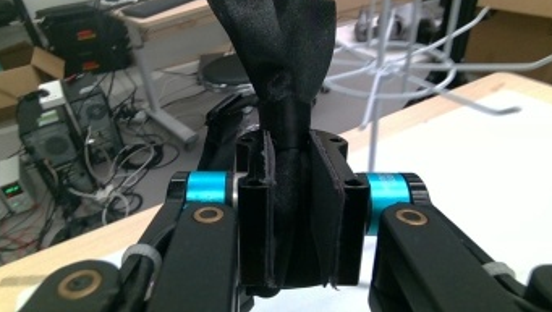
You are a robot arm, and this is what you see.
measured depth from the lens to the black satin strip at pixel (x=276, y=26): 3.4 in
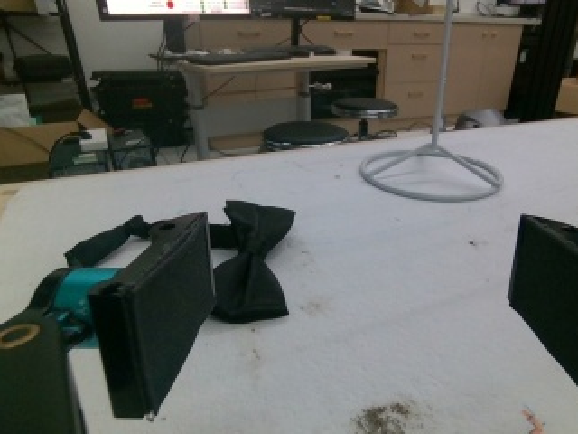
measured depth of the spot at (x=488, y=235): 10.5 in
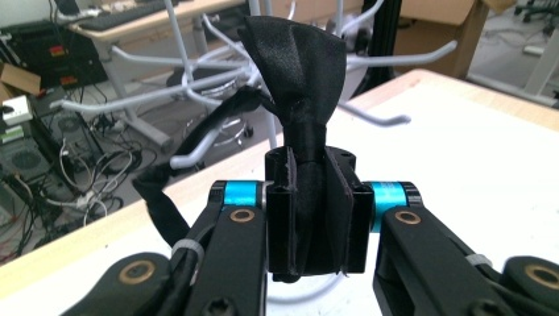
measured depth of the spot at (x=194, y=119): 69.1 in
